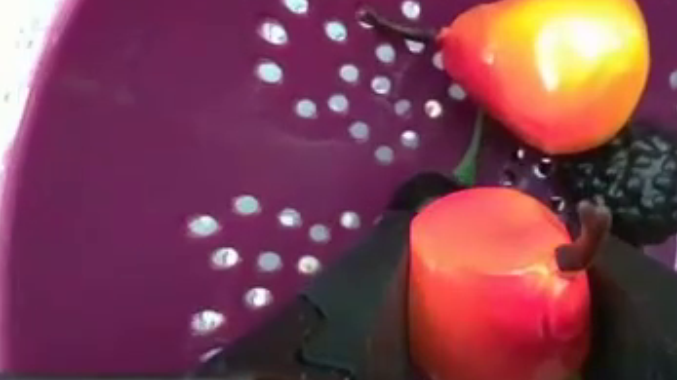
> ok so the dark bumpy berry located at (637, 182) and the red-orange fruit located at (496, 293), which one is further away from the camera in this shot
dark bumpy berry
> depth from camera for the purple colander located at (153, 166)
Use mm.
95
> Need the farther of the spot at pixel (490, 332) and the spot at pixel (648, 176) from the camera.
spot at pixel (648, 176)
> I want the one farther from the camera, the spot at pixel (125, 0) or the spot at pixel (494, 22).
spot at pixel (494, 22)
> Judging from the image, how far is the red-orange fruit located at (496, 293) from the dark bumpy berry located at (637, 182) (mm)?
44
> Order the spot at pixel (45, 88) and the spot at pixel (490, 75) by distance to the camera: which is closest?
spot at pixel (45, 88)
> Where along the depth axis is the spot at pixel (596, 55), counting from the camera (mm)?
95
> How far is the purple colander located at (153, 166) away from the spot at pixel (125, 0) (mm)?
24
